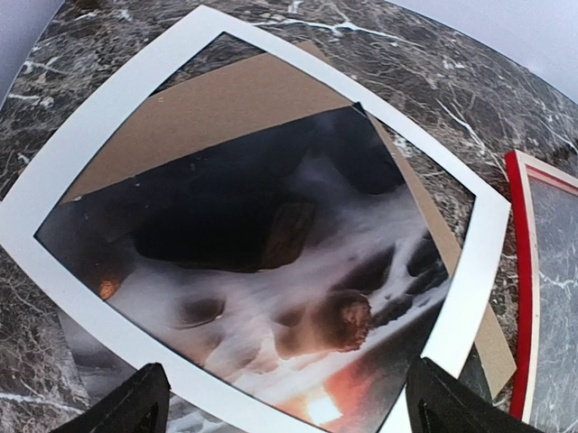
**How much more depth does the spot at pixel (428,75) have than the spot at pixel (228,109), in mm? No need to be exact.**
about 68 millimetres

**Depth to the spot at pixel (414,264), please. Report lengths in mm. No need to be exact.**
about 236 millimetres

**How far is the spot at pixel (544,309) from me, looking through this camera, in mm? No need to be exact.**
about 261 millimetres

